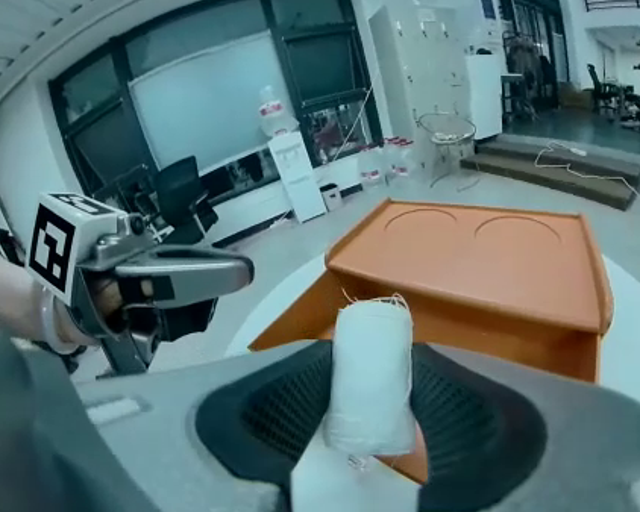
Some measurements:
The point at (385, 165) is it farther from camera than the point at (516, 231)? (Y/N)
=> Y
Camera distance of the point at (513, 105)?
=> 2.39 metres
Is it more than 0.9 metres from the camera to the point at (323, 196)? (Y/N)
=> Y
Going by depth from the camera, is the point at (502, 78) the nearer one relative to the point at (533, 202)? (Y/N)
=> N
